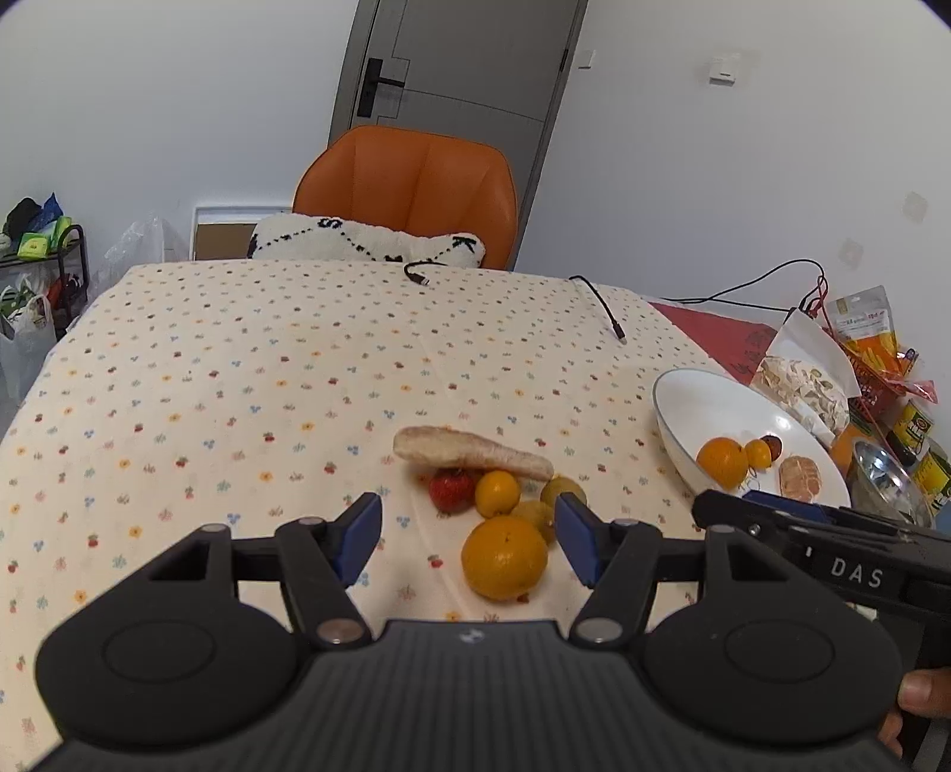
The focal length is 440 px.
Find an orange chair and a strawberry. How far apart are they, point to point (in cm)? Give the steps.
Orange chair: at (411, 184), depth ≈ 89.0 cm
Strawberry: at (452, 490), depth ≈ 22.8 cm
Offset in the image plane ≈ 53.2 cm
Depth offset = 89.0 − 22.8 = 66.2 cm
Total distance = √(offset in the image plane² + depth offset²) = √(53.2² + 66.2²) = 84.9 cm
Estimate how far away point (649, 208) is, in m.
1.198
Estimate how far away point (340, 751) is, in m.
0.036
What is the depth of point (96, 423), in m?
0.209
